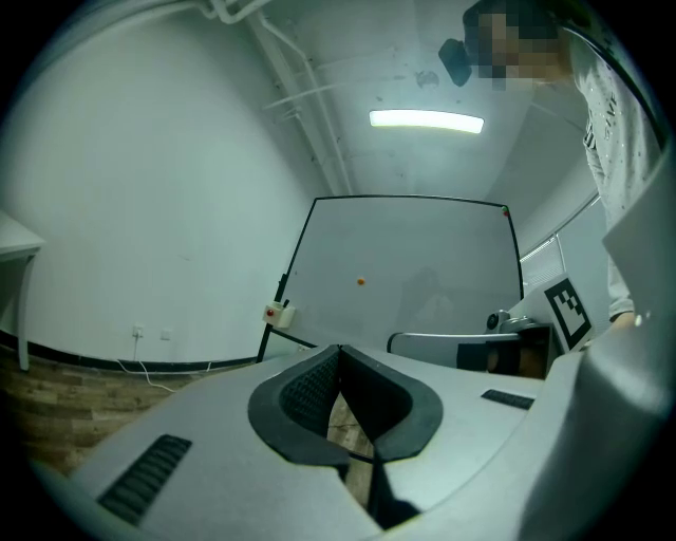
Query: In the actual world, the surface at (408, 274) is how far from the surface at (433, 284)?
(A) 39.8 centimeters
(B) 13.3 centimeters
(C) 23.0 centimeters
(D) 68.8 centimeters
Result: B
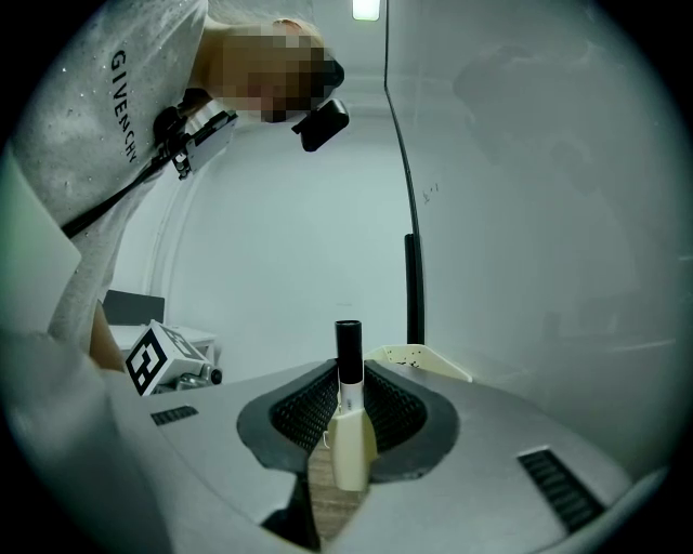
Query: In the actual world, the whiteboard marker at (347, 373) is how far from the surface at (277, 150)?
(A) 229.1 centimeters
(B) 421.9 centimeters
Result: A
